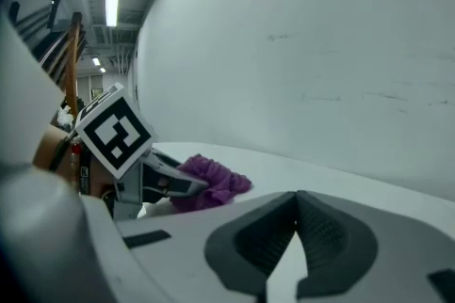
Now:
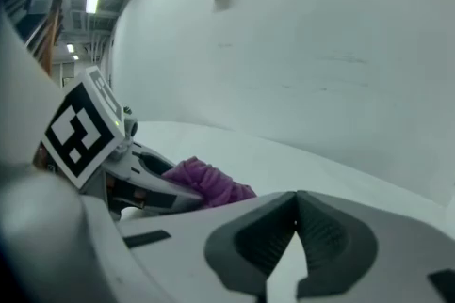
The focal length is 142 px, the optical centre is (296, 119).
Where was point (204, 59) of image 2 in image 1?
[247, 58]
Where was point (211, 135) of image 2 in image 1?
[270, 172]
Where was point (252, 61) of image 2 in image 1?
[331, 57]
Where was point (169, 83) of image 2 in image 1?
[197, 92]
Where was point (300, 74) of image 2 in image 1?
[413, 78]
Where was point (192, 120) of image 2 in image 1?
[231, 141]
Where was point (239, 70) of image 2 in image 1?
[308, 70]
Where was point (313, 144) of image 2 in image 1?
[424, 178]
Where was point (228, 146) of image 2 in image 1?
hidden
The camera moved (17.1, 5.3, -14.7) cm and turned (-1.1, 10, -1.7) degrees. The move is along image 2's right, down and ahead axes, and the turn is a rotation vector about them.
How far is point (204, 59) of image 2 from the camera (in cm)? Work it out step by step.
Match in image 1: (247, 58)
Lens distortion: too large to triangulate
Depth by eye ≈ 49.8 cm
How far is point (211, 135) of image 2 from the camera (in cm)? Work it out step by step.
Match in image 1: (270, 172)
Lens distortion: too large to triangulate
Depth by eye ≈ 43.0 cm
